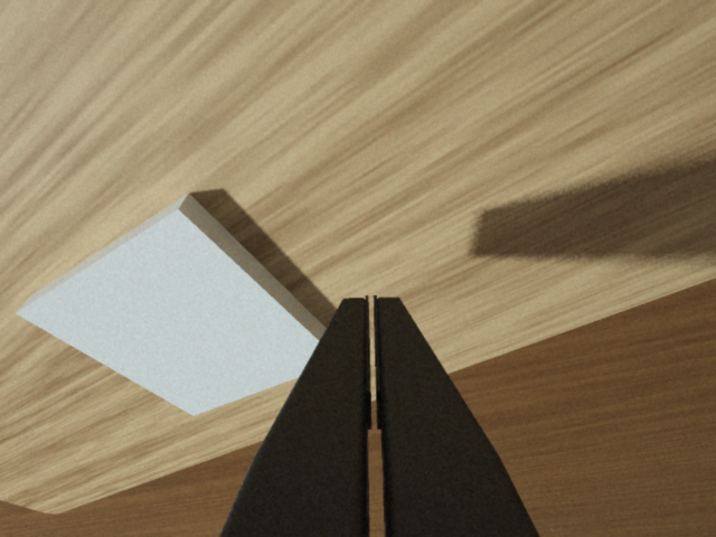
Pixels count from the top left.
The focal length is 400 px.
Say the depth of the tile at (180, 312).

12.3 cm.

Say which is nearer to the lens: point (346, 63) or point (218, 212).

Point (346, 63).

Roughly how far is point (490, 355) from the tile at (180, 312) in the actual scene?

10.9 cm.

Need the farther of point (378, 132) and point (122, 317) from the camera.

Point (122, 317).

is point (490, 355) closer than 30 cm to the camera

Yes.

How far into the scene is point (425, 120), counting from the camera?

9.1 cm.

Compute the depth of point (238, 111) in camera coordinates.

9.0 cm.

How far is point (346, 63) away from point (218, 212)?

5.1 cm.

